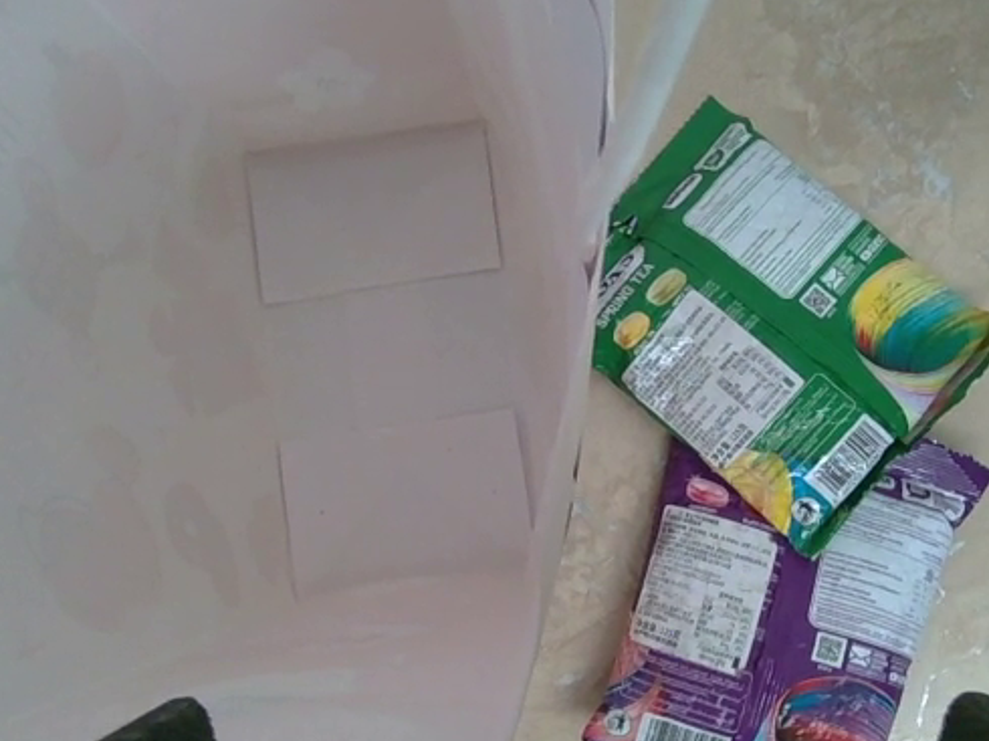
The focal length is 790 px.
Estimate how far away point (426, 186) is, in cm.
35.9
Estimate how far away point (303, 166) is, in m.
0.36
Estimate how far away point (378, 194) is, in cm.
35.9
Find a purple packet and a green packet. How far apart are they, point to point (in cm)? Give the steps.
Purple packet: pixel (763, 659), depth ≈ 31.2 cm
Green packet: pixel (778, 332), depth ≈ 31.8 cm
Gap in the image plane ≈ 13.1 cm
Depth gap = 31.8 - 31.2 = 0.6 cm
Distance = √(gap in the image plane² + depth gap²) = √(13.1² + 0.6²) = 13.1 cm
